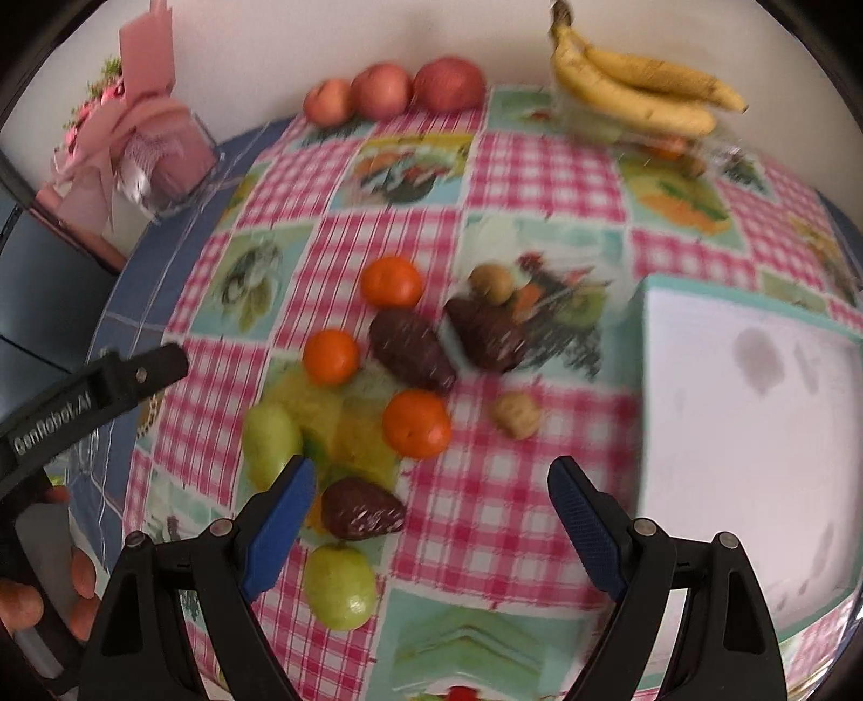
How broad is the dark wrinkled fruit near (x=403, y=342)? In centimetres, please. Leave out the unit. 3.2
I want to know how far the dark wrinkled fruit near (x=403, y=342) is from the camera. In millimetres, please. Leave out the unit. 172
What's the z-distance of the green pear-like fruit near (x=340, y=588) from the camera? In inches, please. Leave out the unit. 5.2
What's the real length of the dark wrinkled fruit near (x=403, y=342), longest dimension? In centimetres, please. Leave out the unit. 5.7
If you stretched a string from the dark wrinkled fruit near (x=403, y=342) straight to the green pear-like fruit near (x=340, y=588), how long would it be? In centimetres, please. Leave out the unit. 13.1
